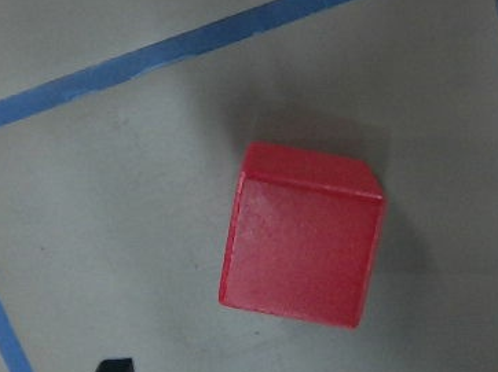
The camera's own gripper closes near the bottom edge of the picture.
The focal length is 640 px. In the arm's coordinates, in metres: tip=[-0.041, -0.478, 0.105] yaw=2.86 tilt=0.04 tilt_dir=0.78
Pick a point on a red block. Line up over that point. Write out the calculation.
Red block: at (307, 207)
Going straight down, the gripper lands at: (317, 290)
Gap right in the image ≈ -0.003 m
Gap up in the image ≈ 0.028 m
Image right, in the arm's axes = (cos(yaw), sin(yaw)) = (cos(2.86), sin(2.86)) = (-0.961, 0.278)
Image up, in the arm's axes = (-sin(yaw), cos(yaw)) = (-0.278, -0.961)
Move = gap right × image right + gap up × image up = -0.003 × (-0.961, 0.278) + 0.028 × (-0.278, -0.961) = (-0.005, -0.028) m
Target = tip + move = (-0.041, -0.478) + (-0.005, -0.028) = (-0.046, -0.506) m
Length of the move = √((-0.005)² + (-0.028)²) = 0.028 m
Lined up before moving (within 0.02 m)? 0.028 ≥ 0.02, so no
